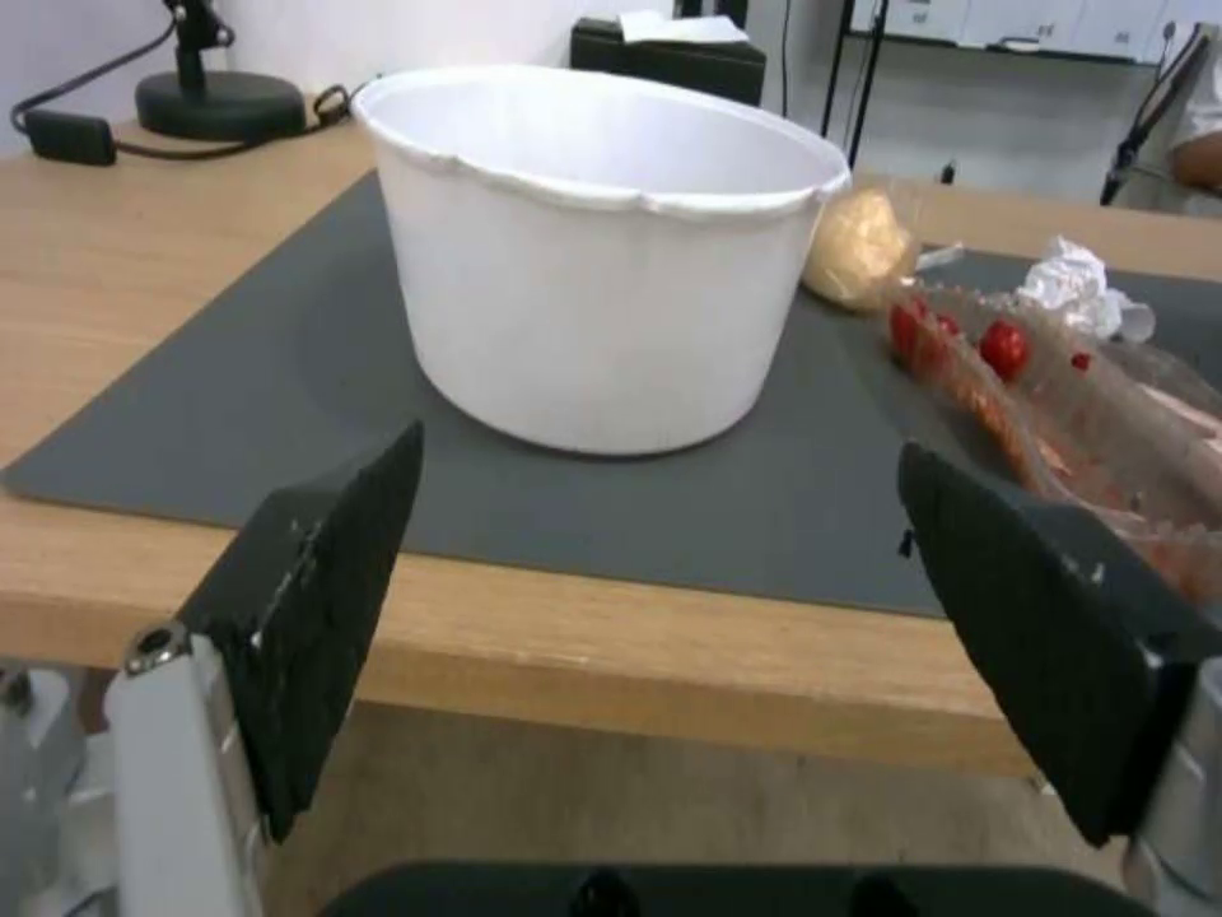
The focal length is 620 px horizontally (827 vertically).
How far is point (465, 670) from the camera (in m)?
0.205
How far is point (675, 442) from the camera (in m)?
0.278
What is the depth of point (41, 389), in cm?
26.6
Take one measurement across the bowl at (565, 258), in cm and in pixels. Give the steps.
Real span ≈ 17.6 cm
Edges: (389, 227), (792, 298)
Apparent span = √((792 − 389)² + (298 − 227)²) = 409 px
